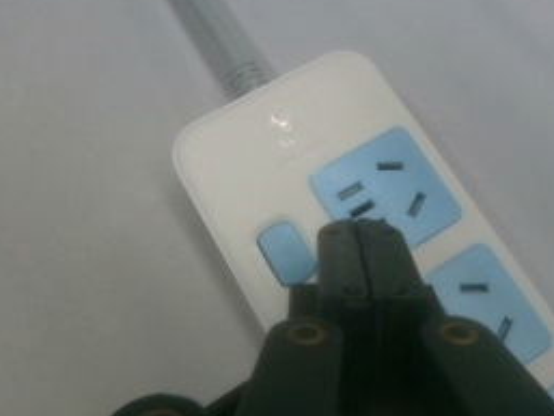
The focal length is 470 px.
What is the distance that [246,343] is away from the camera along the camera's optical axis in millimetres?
154

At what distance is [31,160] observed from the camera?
0.18 metres

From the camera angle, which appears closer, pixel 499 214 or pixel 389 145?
pixel 389 145

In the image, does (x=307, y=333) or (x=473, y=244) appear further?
(x=473, y=244)

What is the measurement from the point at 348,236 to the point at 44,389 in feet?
0.39

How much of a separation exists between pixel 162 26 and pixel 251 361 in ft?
0.43

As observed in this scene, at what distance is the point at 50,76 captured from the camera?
0.19m

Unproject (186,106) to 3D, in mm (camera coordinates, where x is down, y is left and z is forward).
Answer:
(-38, 33, 181)

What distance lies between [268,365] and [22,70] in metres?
0.17

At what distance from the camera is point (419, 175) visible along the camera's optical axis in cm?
13.7

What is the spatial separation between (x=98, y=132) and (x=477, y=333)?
15.4 centimetres

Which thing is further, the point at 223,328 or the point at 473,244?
the point at 223,328

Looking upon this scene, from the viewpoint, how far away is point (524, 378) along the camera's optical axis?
0.190ft

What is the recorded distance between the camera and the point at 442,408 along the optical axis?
61mm

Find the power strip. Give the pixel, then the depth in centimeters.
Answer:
(365, 197), 13.6 centimeters

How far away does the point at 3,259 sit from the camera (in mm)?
167

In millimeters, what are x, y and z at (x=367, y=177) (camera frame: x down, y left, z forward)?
(-9, -27, 137)

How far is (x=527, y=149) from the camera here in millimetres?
170
